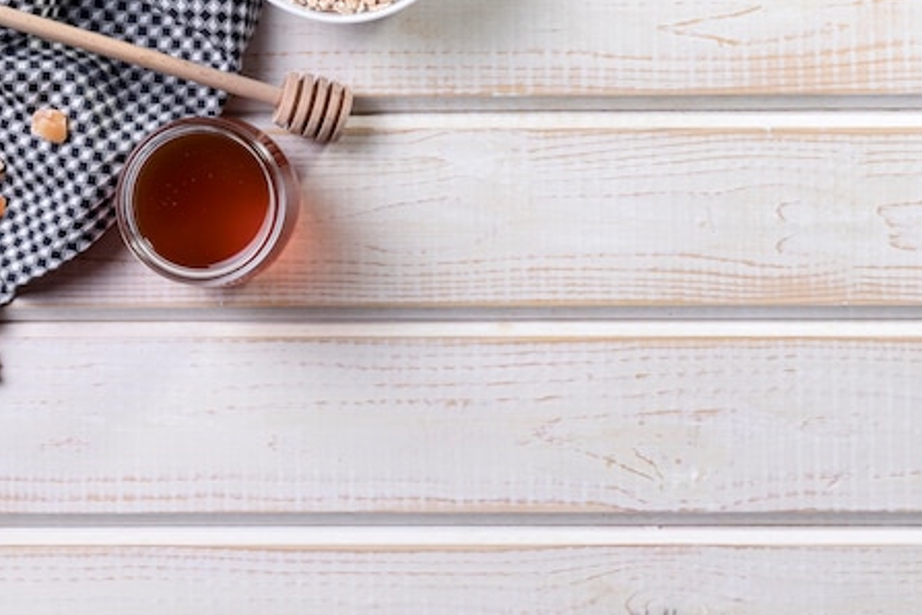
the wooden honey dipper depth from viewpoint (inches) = 30.2
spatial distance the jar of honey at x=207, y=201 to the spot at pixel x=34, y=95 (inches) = 3.2
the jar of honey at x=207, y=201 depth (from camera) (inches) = 30.2
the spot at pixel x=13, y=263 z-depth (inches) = 31.2
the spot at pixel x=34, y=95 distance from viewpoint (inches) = 30.7
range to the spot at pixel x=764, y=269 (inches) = 31.5
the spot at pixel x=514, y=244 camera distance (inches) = 31.5
